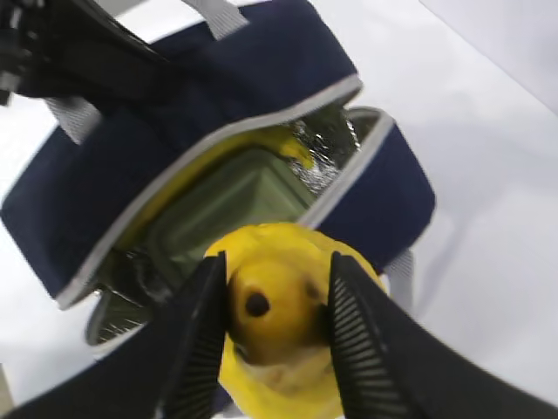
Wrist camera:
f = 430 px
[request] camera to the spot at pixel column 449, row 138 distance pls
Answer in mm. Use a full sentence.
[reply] The estimated depth of the spot at pixel column 449, row 138 from the camera is 466 mm.
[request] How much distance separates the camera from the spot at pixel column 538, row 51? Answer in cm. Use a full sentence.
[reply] Relative to the camera, the spot at pixel column 538, row 51 sits at a depth of 42.8 cm.
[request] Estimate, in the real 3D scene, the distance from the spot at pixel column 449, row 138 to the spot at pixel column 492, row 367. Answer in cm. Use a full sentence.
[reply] The Euclidean distance from the spot at pixel column 449, row 138 to the spot at pixel column 492, row 367 measures 23.0 cm.
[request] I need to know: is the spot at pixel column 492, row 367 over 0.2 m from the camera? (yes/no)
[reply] Yes.
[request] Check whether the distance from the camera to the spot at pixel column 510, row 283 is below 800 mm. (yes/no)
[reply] Yes.
